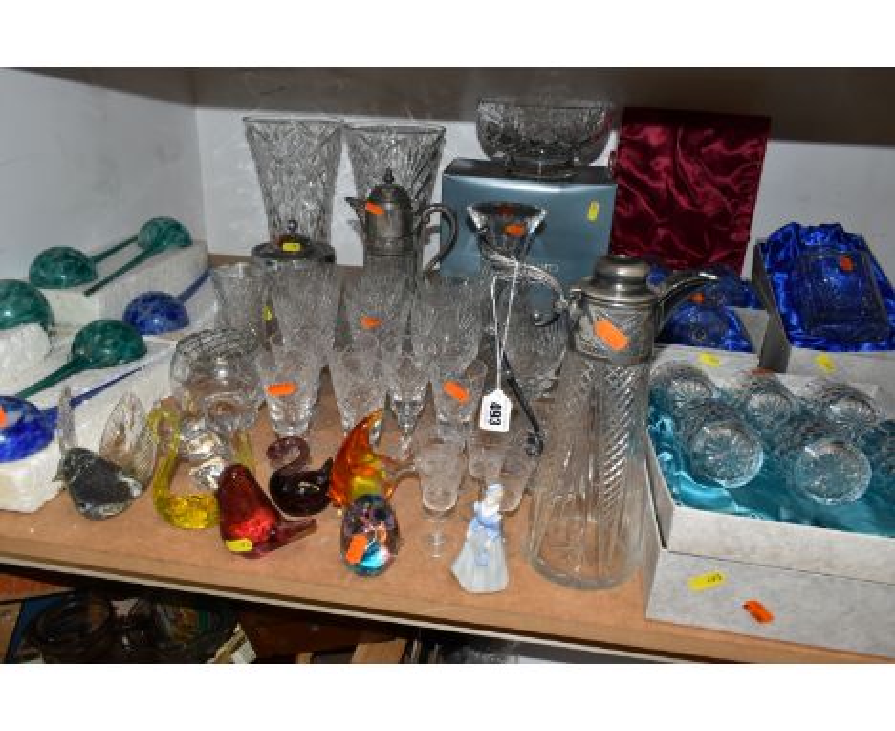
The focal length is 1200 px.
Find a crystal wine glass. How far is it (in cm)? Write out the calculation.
Position in the image: (438, 483)
Edges: (436, 433), (436, 557)
Span in the image = 557 - 433 = 124 px
Real span ~ 11.5 cm
Distance from the camera = focal length * real span / span in the image = 1200 * 11.5 / 124 = 111.3 cm
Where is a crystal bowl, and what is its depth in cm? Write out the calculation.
Position in the image: (544, 132)
Edges: (477, 131), (609, 134)
Span in the image = sqrt((609 - 477)**2 + (134 - 131)**2) = 132 px
Real span ~ 15.5 cm
Distance from the camera = focal length * real span / span in the image = 1200 * 15.5 / 132 = 140.9 cm
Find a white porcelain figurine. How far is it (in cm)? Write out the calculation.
Position in the image: (484, 548)
Edges: (479, 592), (492, 485)
Span in the image = sqrt((492 - 479)**2 + (592 - 485)**2) = 108 px
Real span ~ 9.2 cm
Distance from the camera = focal length * real span / span in the image = 1200 * 9.2 / 108 = 102.2 cm
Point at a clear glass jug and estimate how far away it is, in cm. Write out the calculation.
Position in the image: (599, 429)
Edges: (572, 582), (630, 261)
Span in the image = sqrt((630 - 572)**2 + (582 - 261)**2) = 326 px
Real span ~ 28.9 cm
Distance from the camera = focal length * real span / span in the image = 1200 * 28.9 / 326 = 106.4 cm
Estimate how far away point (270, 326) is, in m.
1.309
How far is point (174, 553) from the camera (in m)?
1.061
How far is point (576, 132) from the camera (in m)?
1.405
